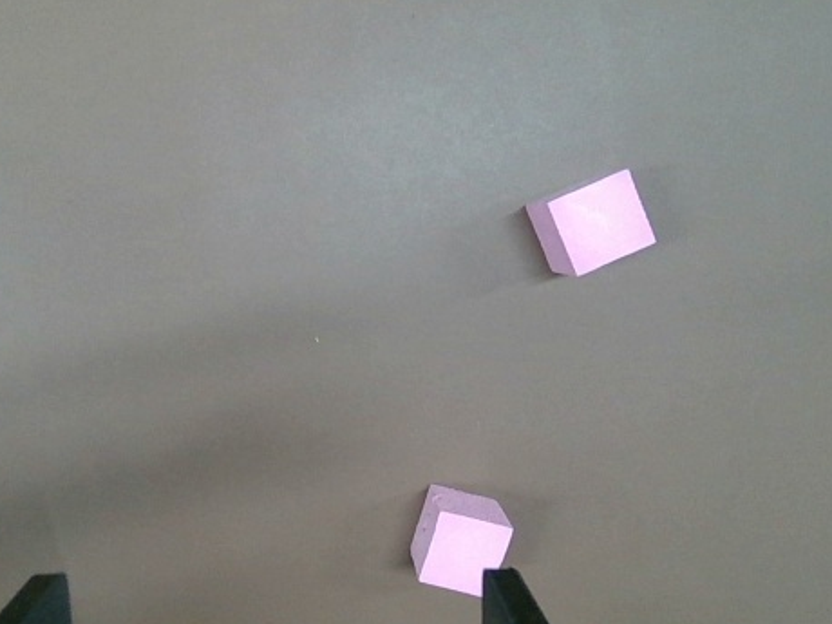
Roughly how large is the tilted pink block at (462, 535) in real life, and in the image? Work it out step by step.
Actual size ≈ 7.8 cm
Opposite edges: (449, 589), (473, 494)
Apparent size = √((473 − 449)² + (589 − 494)²) = 98 px
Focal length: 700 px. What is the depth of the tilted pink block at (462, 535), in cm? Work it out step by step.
Distance from the camera = focal length × actual size / apparent size = 700 × 7.8 / 98 = 55.7 cm
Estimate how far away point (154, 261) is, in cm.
57.4
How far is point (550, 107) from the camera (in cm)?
55.2
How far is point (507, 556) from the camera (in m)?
0.606
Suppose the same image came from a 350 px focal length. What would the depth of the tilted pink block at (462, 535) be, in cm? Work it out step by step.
Distance from the camera = focal length × actual size / apparent size = 350 × 7.8 / 98 = 27.9 cm
